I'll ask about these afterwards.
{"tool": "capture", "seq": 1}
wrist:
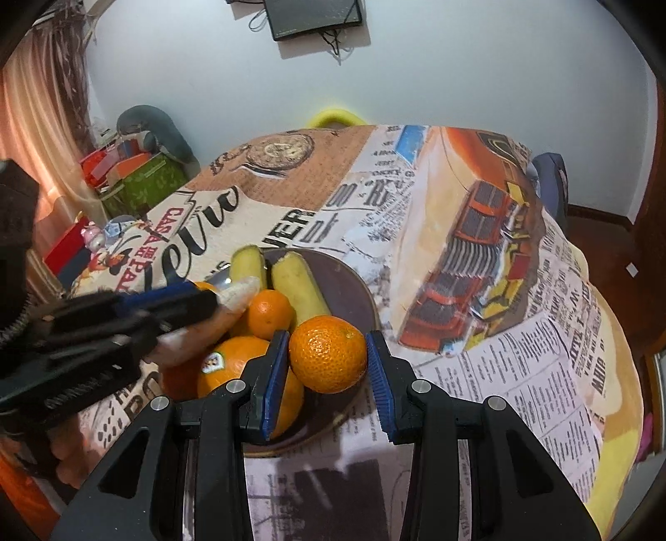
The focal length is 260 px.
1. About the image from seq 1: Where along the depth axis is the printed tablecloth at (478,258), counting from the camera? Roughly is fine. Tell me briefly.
I'd estimate 22cm.
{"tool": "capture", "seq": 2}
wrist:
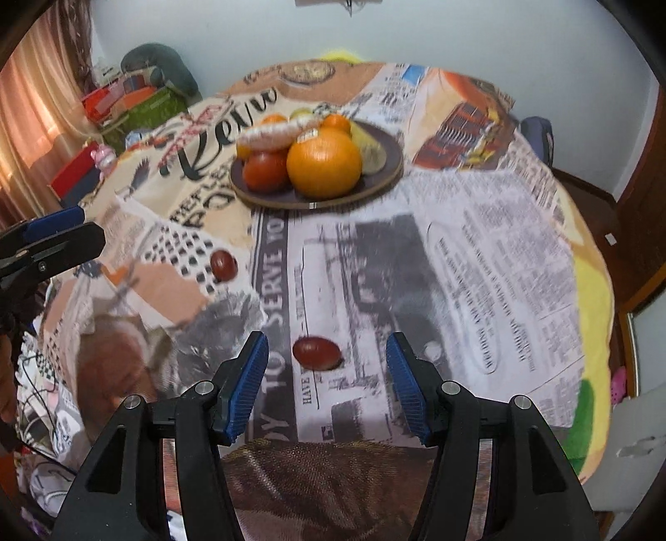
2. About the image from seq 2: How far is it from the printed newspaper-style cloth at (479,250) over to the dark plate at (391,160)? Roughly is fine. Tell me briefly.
Around 13cm, point to point.
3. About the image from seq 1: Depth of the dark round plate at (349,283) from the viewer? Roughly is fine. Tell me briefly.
Approximately 21cm.
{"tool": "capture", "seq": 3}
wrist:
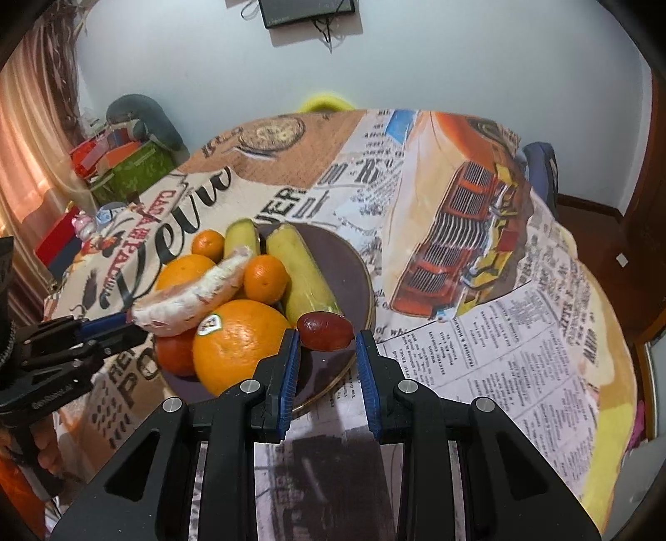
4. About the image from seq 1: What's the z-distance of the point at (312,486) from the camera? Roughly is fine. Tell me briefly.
Roughly 12cm from the viewpoint.
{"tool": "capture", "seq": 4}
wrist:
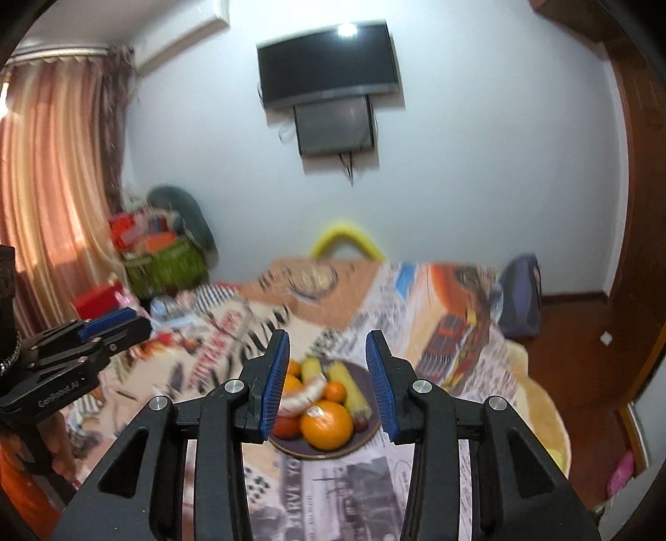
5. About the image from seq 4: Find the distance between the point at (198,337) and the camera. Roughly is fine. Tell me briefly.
It's roughly 50cm from the lens.
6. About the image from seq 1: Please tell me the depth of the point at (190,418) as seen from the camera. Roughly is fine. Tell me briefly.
Estimated at 6cm.
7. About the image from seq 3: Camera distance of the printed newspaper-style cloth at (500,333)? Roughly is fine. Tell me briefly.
Roughly 16cm from the viewpoint.
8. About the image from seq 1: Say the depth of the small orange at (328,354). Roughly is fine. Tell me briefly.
Maybe 10cm.
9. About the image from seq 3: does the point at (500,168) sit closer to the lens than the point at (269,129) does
yes
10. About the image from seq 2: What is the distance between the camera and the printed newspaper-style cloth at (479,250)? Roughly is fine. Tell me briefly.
It's 19cm away.
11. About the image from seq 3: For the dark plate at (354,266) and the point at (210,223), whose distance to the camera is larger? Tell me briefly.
I think the point at (210,223).
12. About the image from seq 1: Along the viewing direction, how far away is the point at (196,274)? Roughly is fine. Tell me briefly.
Maybe 29cm.
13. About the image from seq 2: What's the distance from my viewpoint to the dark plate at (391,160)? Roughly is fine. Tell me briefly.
Maybe 24cm.
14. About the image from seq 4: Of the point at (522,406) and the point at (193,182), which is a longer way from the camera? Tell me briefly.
The point at (193,182) is farther.
